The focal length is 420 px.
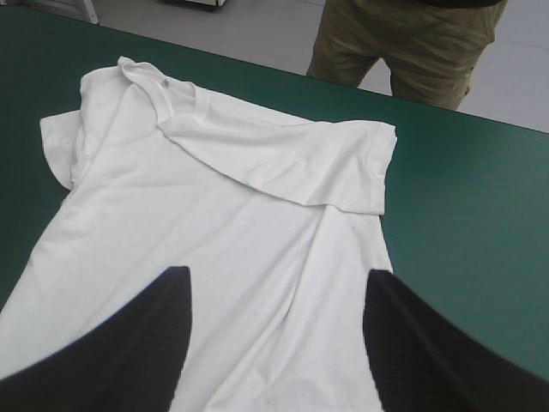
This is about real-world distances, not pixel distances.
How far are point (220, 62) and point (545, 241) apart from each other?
0.601 metres

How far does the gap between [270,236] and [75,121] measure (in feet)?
1.272

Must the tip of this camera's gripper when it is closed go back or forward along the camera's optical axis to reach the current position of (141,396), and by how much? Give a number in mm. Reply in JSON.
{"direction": "back", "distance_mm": 40}

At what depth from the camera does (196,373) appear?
0.449 m

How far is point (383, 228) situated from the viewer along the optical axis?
1.876 ft

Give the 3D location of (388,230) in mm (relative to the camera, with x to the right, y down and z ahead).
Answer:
(154, 60, 570)

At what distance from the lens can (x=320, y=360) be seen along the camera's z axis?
1.494 feet

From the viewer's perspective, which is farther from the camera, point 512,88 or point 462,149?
point 512,88

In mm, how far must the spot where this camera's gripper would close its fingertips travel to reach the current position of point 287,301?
389

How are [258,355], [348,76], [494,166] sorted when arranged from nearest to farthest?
1. [258,355]
2. [494,166]
3. [348,76]

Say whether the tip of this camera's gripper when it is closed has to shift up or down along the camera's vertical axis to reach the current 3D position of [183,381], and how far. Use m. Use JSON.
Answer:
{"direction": "down", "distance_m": 0.172}

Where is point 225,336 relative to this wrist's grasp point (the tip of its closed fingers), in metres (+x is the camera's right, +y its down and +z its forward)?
(-0.055, 0.136, 0.354)

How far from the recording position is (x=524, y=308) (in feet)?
1.653

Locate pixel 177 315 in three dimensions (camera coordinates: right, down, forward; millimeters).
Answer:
(-24, 32, 106)

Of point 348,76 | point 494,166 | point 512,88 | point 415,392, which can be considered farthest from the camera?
point 512,88

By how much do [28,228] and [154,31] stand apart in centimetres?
158.6

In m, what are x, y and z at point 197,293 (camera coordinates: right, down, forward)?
(-0.090, 0.129, 0.507)

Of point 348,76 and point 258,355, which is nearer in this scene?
point 258,355

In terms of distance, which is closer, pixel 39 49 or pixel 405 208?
pixel 405 208

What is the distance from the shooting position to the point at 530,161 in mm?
649

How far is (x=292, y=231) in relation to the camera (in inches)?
22.17

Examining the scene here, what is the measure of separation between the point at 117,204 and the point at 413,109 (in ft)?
1.636

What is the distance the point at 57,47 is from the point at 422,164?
27.79 inches

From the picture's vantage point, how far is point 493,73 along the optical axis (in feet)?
5.773

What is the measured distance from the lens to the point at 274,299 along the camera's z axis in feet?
1.633

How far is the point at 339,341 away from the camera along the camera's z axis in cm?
47.3

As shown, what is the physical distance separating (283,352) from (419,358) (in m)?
0.397
